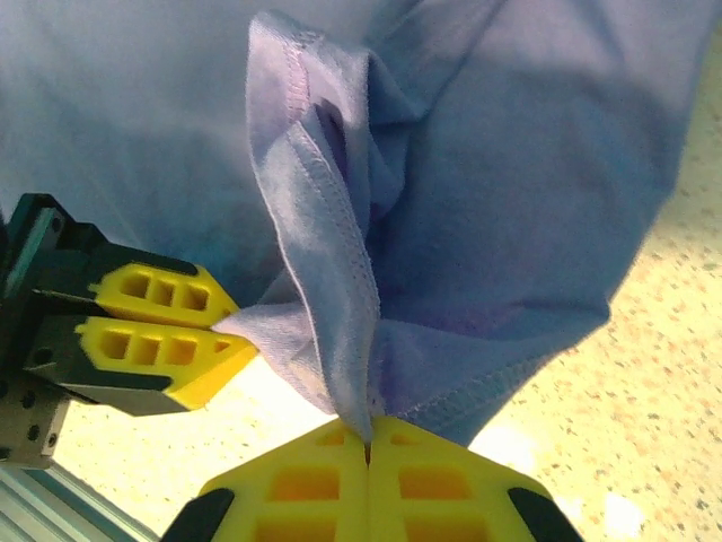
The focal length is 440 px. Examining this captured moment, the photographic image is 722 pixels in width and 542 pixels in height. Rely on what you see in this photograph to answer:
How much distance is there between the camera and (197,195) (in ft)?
0.820

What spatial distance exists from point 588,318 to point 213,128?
0.209 m

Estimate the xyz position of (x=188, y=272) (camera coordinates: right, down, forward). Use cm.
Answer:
(-7.2, -0.1, 18.2)

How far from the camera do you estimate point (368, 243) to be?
0.198 meters

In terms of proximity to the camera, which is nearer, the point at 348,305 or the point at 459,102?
the point at 348,305

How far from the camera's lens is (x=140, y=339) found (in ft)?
0.547

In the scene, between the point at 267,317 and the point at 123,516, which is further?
the point at 123,516

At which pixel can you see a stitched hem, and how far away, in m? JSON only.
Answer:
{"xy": [339, 293], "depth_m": 0.095}

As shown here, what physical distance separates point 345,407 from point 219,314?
0.359 ft

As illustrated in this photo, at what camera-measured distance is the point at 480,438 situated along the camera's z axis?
0.638 feet

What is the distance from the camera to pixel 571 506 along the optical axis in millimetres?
180

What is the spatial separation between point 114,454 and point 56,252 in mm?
199

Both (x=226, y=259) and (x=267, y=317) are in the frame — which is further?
(x=226, y=259)

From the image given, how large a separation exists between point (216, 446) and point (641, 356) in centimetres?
22.8

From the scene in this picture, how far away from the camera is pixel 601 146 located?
6.37 inches

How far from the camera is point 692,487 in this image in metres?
0.161

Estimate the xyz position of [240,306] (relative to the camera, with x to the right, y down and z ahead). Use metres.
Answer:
(-0.066, 0.017, 0.240)

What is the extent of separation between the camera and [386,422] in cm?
8.6
